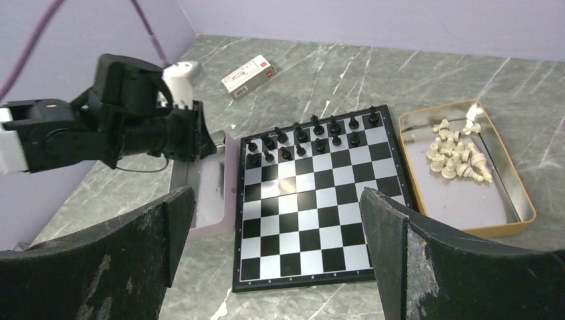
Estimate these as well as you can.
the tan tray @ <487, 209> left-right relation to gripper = right
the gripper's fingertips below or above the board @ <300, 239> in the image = above
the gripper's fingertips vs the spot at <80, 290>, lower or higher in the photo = higher
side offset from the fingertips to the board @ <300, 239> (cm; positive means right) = 2.5
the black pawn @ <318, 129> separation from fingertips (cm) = 38.0
